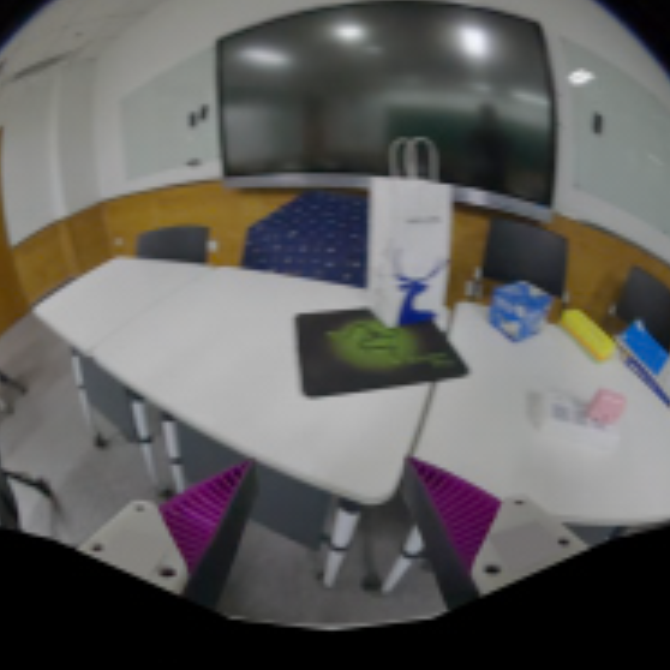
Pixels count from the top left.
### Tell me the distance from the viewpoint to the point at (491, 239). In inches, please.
48.5 inches.

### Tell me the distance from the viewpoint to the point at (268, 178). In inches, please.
65.2 inches.

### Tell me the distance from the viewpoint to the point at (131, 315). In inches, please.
28.2 inches.

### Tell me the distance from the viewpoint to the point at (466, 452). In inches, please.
15.2 inches.

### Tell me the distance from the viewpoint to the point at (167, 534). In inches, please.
3.0 inches.

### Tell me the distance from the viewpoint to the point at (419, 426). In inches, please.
17.5 inches.

